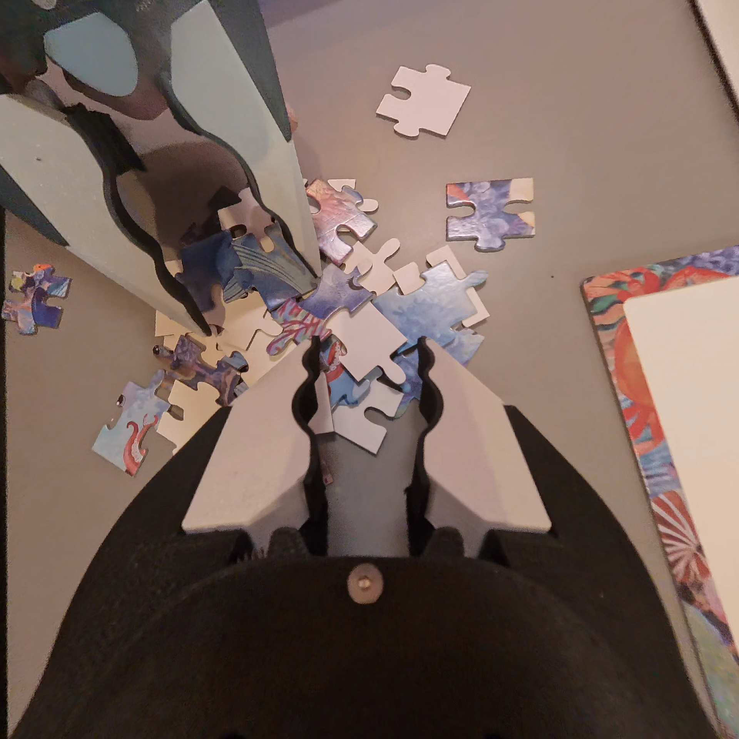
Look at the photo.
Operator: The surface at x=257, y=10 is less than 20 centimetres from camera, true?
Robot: Yes.
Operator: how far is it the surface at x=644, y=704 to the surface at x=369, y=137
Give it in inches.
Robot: Around 9.5 inches, point to point.
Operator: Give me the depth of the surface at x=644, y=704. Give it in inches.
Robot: Roughly 1.5 inches from the viewpoint.
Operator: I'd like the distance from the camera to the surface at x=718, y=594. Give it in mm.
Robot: About 134 millimetres from the camera.
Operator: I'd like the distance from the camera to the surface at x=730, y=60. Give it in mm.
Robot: About 162 millimetres.
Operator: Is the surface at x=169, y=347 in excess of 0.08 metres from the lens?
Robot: Yes.
